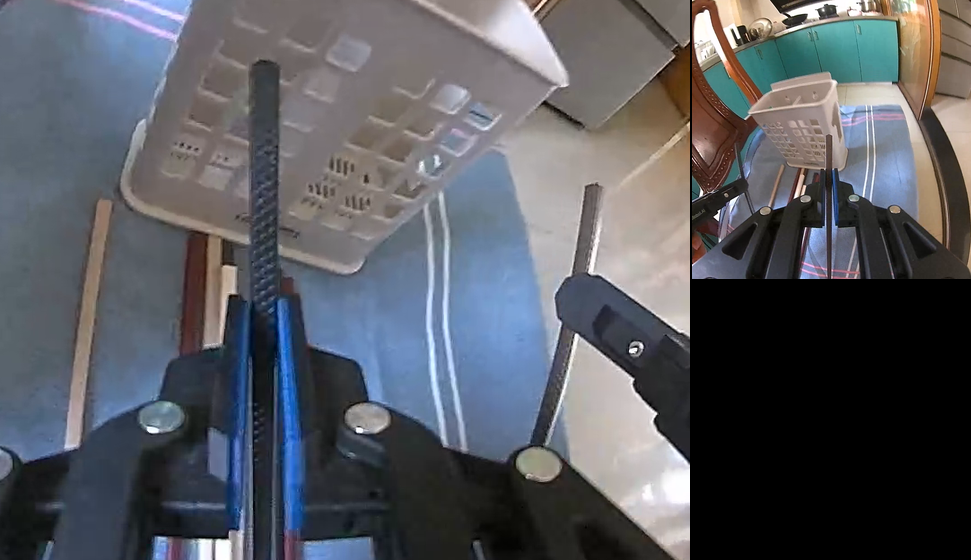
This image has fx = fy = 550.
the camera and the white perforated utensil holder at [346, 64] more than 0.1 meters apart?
yes
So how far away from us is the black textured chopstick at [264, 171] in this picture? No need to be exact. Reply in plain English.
From where the picture was taken, the black textured chopstick at [264, 171] is about 0.14 meters away.
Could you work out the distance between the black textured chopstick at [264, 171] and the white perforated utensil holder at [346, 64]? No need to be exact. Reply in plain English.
The real-world distance between the black textured chopstick at [264, 171] and the white perforated utensil holder at [346, 64] is approximately 0.07 meters.
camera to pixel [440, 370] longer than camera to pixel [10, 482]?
yes
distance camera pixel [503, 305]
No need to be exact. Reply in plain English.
Looking through the camera, pixel [503, 305] is about 0.36 meters away.
